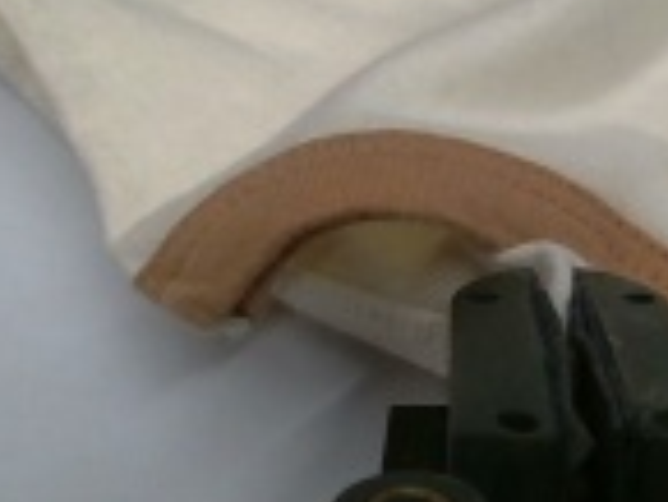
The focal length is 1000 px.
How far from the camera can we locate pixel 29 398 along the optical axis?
0.123 m

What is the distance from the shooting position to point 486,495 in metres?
0.077

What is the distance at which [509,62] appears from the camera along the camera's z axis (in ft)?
0.457

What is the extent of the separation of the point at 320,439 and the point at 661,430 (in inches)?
2.05

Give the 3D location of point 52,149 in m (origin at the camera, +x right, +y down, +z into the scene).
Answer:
(-0.035, -0.013, 0.135)

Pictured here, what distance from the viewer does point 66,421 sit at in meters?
0.121

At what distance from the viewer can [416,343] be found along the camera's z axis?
107 millimetres

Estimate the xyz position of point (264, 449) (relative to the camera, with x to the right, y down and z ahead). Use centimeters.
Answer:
(-0.8, 2.3, 11.7)

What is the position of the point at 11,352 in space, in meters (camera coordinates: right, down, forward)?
(-0.038, 0.013, 0.126)

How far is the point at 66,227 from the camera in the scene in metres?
0.134

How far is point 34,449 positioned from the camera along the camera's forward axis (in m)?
0.119

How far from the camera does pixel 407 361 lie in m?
0.109

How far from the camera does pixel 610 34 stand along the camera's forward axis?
146 mm
